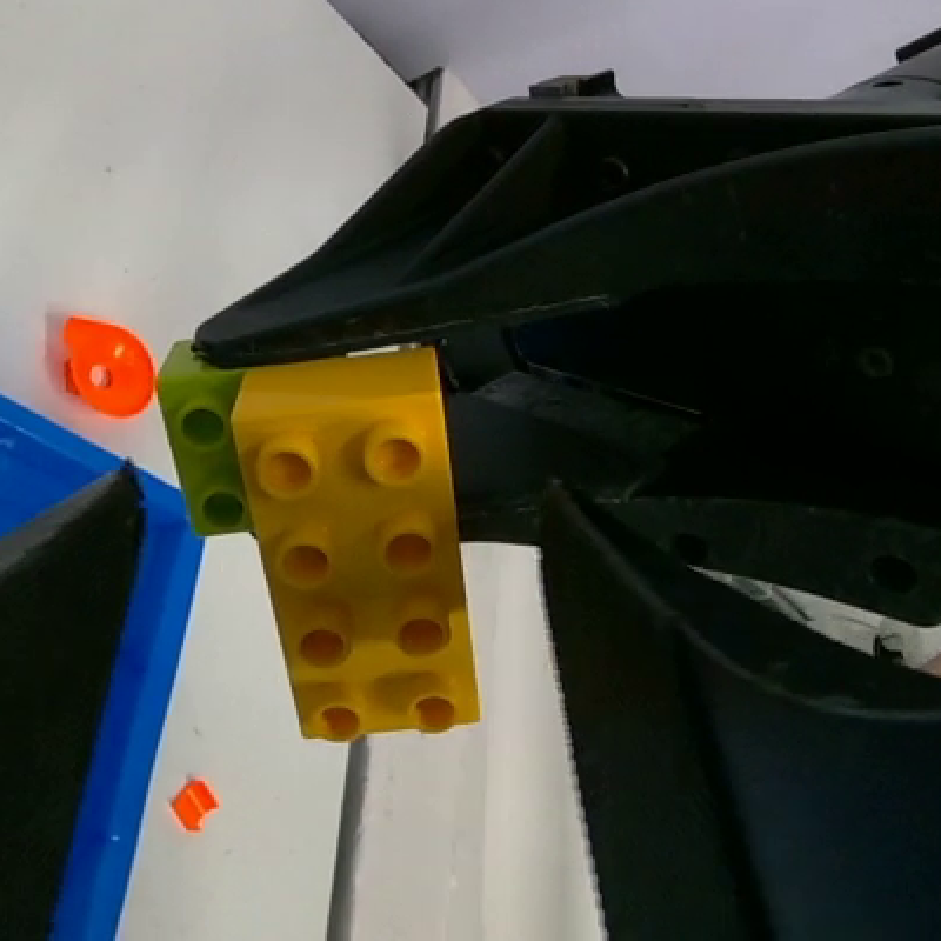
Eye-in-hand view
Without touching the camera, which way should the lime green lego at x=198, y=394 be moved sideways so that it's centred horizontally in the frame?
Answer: Right.
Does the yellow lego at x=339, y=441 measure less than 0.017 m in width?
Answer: No.
